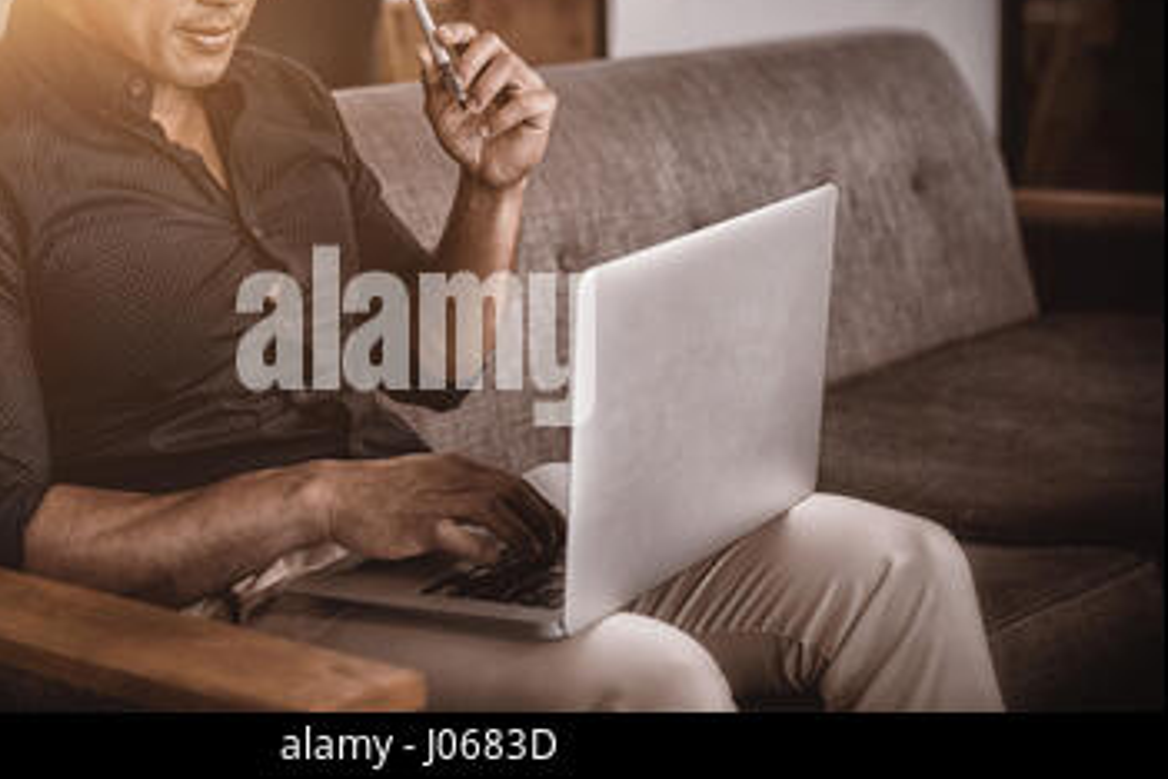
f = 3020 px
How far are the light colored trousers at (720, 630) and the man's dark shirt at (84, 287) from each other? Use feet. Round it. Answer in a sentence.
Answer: My estimate is 2ft.
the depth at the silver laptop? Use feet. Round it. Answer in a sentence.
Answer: It's 7ft away.
